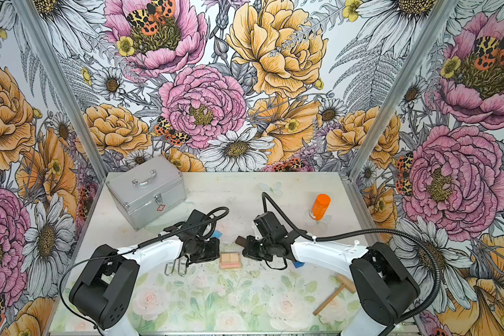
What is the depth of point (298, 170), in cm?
127.0
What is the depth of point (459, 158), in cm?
73.7
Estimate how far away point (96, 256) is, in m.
0.492
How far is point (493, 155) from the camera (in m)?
0.647
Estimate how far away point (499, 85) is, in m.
0.630
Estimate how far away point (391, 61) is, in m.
0.891
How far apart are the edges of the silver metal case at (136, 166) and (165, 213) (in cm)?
21.5
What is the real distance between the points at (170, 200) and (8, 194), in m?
0.488
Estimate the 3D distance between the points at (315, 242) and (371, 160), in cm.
74.7
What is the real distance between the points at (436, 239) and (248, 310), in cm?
62.7
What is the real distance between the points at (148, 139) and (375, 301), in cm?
97.2
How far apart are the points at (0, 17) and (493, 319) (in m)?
1.458
